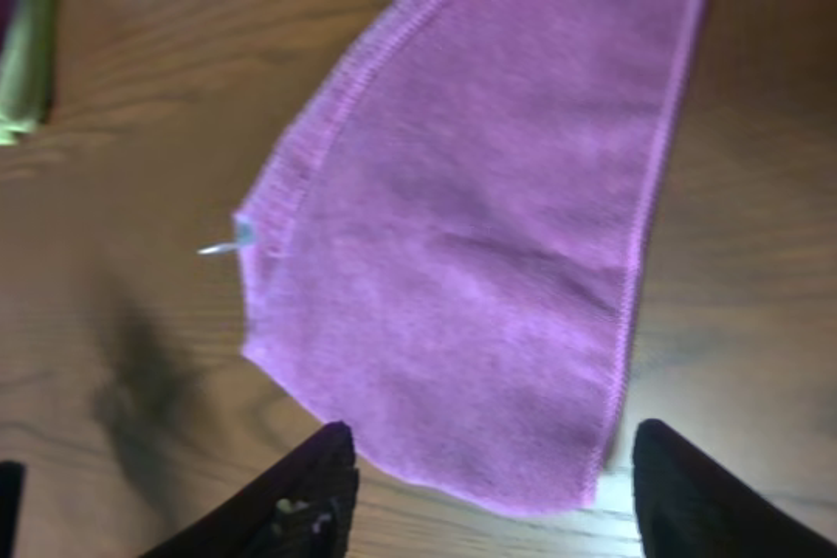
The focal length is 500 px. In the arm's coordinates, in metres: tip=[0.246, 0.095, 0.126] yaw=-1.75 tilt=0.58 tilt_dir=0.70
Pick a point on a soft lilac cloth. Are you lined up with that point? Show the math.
Soft lilac cloth: at (448, 208)
Where the gripper would land: (632, 337)
Gap right in the picture ≈ -0.093 m
Gap up in the picture ≈ 0.057 m
Picture right, in the arm's axes = (cos(yaw), sin(yaw)) = (cos(-1.75), sin(-1.75)) = (-0.178, -0.984)
Picture up, in the arm's axes = (-sin(yaw), cos(yaw)) = (0.984, -0.178)
Move = gap right × picture right + gap up × picture up = -0.093 × (-0.178, -0.984) + 0.057 × (0.984, -0.178) = (0.073, 0.081) m
Goal = tip + move = (0.246, 0.095) + (0.073, 0.081) = (0.319, 0.176) m
Distance to move = √(0.073² + 0.081²) = 0.109 m
Lined up (within 0.02 m)? 0.109 ≥ 0.02, so no
